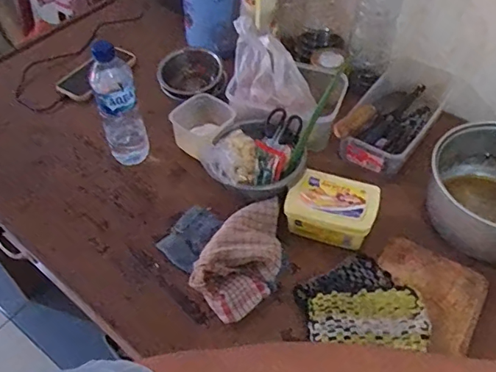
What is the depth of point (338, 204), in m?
0.725
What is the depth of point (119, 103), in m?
0.773
